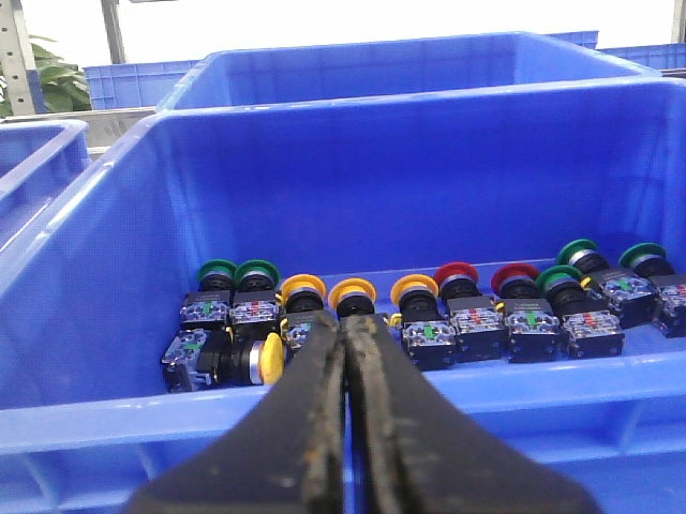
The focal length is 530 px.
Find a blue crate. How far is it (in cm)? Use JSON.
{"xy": [249, 77], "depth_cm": 69.3}
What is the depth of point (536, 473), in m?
0.058
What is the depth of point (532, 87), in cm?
42.1
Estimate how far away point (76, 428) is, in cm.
13.9
